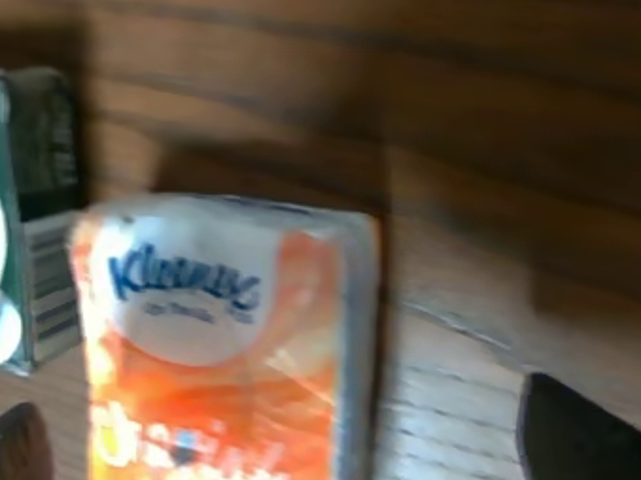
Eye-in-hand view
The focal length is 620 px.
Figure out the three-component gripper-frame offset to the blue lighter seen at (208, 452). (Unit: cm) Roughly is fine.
Blue lighter not found.

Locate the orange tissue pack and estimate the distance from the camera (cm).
(231, 375), 10 centimeters

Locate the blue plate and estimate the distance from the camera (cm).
Blue plate not found.

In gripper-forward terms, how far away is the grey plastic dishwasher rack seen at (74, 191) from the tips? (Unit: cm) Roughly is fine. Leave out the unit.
No grey plastic dishwasher rack in view.

